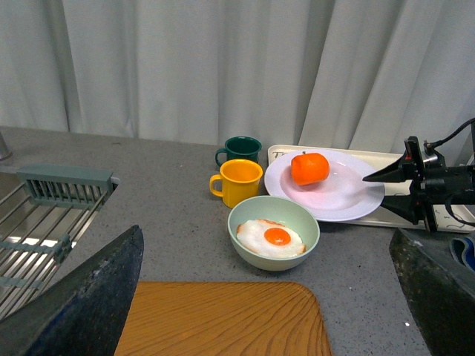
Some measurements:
With respect to the gripper, is the bowl seen at (283,211) located on the left or on the right? Right.
How far in front of the end effector tip, along its axis, is the bowl seen at (283,211)? Report lengths in centimetres. About 32.2 cm.
